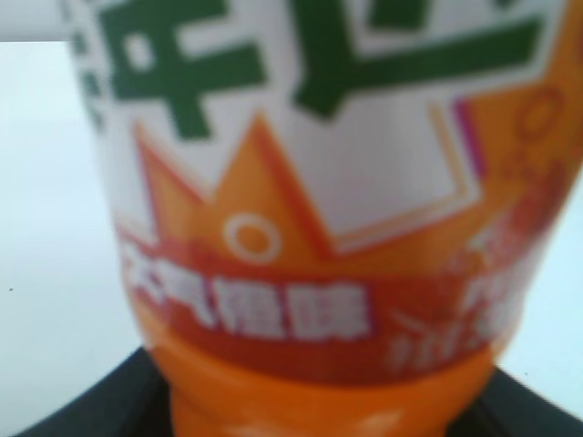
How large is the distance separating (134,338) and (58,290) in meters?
0.044

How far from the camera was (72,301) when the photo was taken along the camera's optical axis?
0.184 m

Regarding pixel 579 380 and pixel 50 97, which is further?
pixel 50 97

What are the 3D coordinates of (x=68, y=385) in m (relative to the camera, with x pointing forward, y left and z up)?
(0.154, 0.076, -0.062)

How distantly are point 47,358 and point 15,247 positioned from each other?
7.3 cm

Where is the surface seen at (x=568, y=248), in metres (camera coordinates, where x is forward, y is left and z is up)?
(0.213, -0.130, -0.021)

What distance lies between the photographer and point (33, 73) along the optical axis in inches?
15.64

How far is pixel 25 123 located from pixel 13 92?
68 millimetres

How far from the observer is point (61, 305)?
0.182 metres

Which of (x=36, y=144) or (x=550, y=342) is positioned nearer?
(x=550, y=342)

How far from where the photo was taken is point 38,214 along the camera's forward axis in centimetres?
23.1

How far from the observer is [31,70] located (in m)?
0.404

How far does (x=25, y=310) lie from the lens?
180 mm

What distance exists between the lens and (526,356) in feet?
0.539

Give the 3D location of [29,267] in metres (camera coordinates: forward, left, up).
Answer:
(0.200, 0.116, -0.028)

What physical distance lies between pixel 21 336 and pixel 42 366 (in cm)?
1.9

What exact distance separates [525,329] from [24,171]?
0.271 metres

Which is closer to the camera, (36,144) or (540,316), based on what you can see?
(540,316)

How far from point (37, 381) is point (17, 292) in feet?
0.159

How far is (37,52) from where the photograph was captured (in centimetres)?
44.5

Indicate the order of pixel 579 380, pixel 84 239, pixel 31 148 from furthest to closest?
pixel 31 148
pixel 84 239
pixel 579 380

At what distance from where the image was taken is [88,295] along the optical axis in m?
0.187

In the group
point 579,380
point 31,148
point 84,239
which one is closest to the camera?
point 579,380
